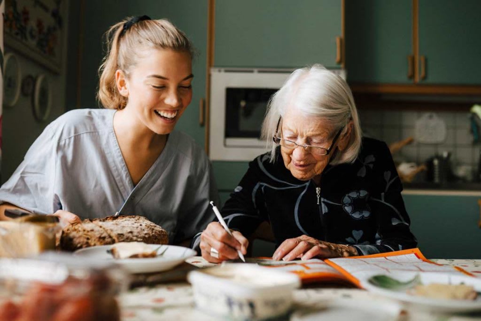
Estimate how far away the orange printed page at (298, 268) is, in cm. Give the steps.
Edge pixels: (247, 259), (350, 282)
Actual size ≈ 19.1 cm
Size in the image = sqrt((350 - 247)^2 + (282 - 259)^2) = 106 px
Focal length ≈ 440 px
Distance = focal length * actual size / size in the image = 440 * 19.1 / 106 = 79.3 cm
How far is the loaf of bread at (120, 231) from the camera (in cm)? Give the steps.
Edge pixels: (59, 241), (167, 233)
Actual size ≈ 23.3 cm
Size in the image = sqrt((167 - 59)^2 + (241 - 233)^2) = 108 px
Distance = focal length * actual size / size in the image = 440 * 23.3 / 108 = 94.9 cm
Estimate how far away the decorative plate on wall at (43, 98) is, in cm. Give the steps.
Edge pixels: (42, 74), (41, 122)
Actual size ≈ 25.7 cm
Size in the image = sqrt((42 - 41)^2 + (122 - 74)^2) = 48 px
Distance = focal length * actual size / size in the image = 440 * 25.7 / 48 = 235.6 cm
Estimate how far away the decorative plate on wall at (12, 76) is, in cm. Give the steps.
Edge pixels: (13, 52), (12, 107)
Actual size ≈ 24.8 cm
Size in the image = sqrt((13 - 12)^2 + (107 - 52)^2) = 55 px
Distance = focal length * actual size / size in the image = 440 * 24.8 / 55 = 198.4 cm
